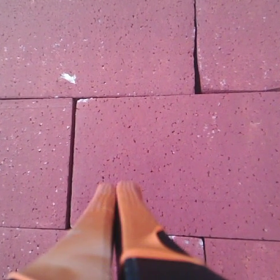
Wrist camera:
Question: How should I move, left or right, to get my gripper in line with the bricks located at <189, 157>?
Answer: Right

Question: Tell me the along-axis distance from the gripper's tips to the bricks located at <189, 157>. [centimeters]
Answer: Approximately 11.7 cm

